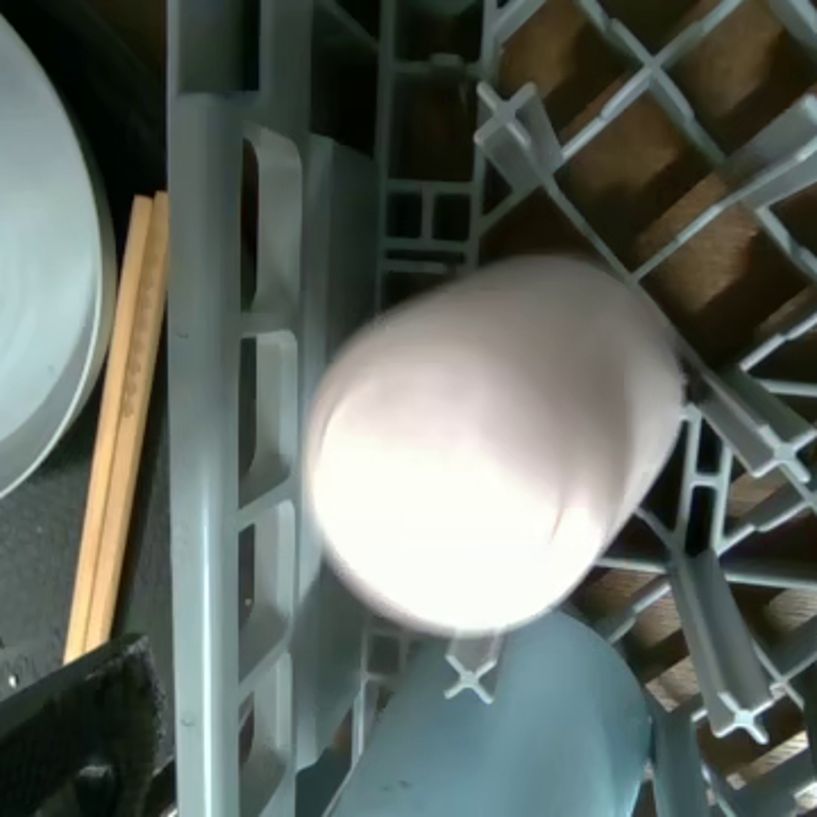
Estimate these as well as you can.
How far away does the pink cup at [491, 441] sit from the point where this was shot?
a. 12.1cm
b. 22.8cm

a

For alignment with the blue cup at [527, 725], is a rightward move of the end effector required?
a. No
b. Yes

b

Depth of the blue cup at [527, 725] from the viewer?
a. 69.5cm
b. 34.2cm
c. 16.9cm

c

Move the jaws to point at the pink cup at [491, 441]: how far each way?

right 0.3cm, up 1.5cm

